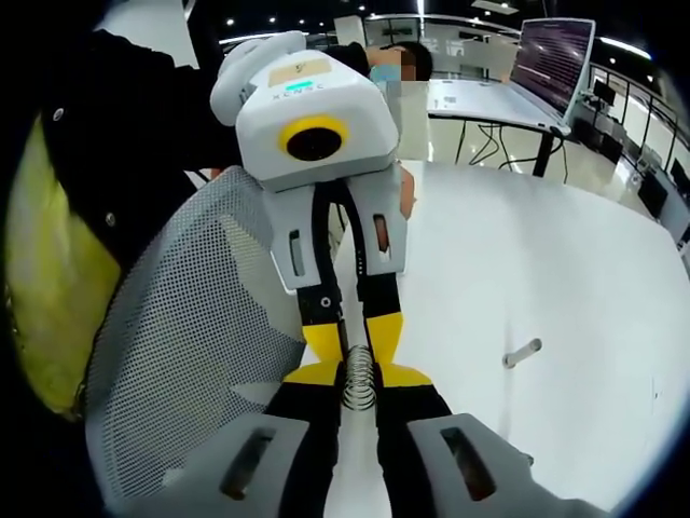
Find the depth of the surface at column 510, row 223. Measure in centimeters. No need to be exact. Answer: 29 centimetres
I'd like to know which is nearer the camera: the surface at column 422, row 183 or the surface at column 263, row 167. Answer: The surface at column 263, row 167
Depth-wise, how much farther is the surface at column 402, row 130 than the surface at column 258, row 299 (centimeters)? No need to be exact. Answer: 196 centimetres
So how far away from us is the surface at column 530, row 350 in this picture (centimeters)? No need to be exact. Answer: 14 centimetres
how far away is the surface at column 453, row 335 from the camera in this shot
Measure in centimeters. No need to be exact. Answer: 21 centimetres
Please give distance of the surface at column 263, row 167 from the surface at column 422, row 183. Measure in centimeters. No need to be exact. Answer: 34 centimetres
